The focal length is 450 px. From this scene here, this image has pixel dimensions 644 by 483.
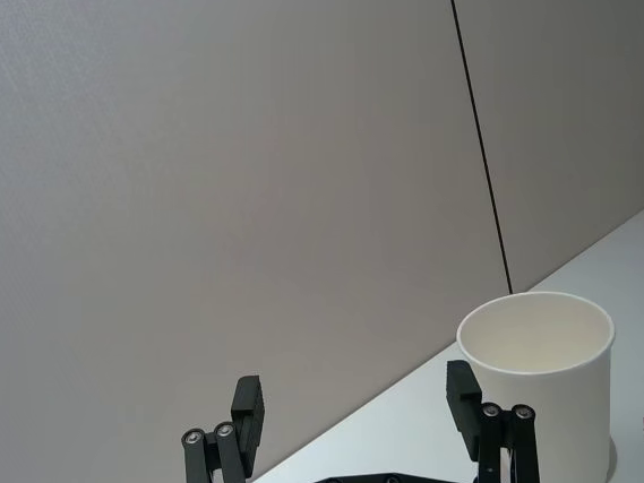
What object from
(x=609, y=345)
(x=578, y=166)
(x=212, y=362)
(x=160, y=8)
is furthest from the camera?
(x=578, y=166)

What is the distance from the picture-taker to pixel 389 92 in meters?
0.394

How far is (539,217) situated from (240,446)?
466 millimetres

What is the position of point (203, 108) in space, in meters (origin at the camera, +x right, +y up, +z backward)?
(-0.085, 0.096, -0.322)

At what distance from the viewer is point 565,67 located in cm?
49.8

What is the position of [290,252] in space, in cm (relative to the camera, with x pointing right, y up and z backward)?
(-2.6, -0.9, -36.9)

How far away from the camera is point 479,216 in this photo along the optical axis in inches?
18.27

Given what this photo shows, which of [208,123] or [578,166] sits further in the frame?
[578,166]

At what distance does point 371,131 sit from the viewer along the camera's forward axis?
39.0 centimetres

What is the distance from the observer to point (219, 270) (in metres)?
0.343

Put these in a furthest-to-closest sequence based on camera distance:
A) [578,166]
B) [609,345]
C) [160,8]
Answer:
[578,166], [160,8], [609,345]

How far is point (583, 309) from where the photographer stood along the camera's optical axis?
26.9cm

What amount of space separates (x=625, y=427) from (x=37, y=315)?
410 millimetres

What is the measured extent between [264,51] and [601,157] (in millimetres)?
458

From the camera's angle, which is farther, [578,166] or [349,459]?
[578,166]

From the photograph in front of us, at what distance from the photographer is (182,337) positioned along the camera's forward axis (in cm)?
33.7

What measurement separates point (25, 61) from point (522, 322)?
1.170 feet

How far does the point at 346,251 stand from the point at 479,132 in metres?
0.194

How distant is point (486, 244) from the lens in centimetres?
47.4

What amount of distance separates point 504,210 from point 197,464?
426mm

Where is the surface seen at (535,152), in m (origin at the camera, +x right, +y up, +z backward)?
(0.242, 0.101, -0.493)

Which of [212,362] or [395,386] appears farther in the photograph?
[395,386]

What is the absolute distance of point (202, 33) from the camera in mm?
315
